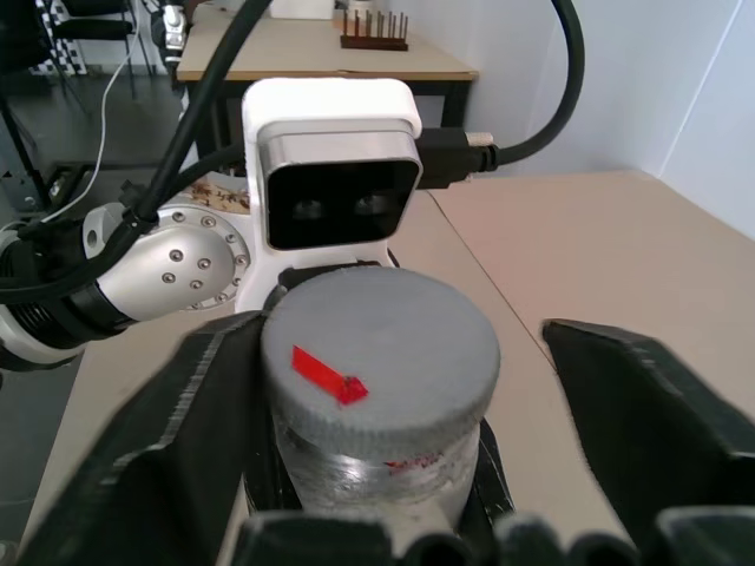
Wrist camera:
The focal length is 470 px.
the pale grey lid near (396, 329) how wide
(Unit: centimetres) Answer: ~4.3 cm
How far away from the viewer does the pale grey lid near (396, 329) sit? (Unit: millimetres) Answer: ~94 mm
